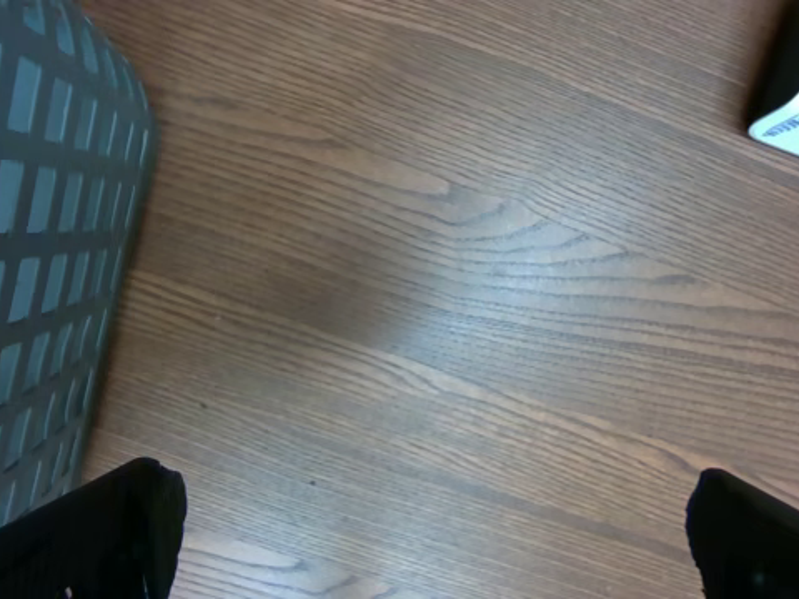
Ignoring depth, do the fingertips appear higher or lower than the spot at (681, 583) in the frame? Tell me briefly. The fingertips are higher in the frame.
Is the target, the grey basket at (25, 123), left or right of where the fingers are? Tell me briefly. Left, judging by the image.
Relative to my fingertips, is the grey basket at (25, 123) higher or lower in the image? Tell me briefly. In the image, the grey basket at (25, 123) appears higher than the fingertips.
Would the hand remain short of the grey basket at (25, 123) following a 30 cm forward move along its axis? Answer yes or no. No
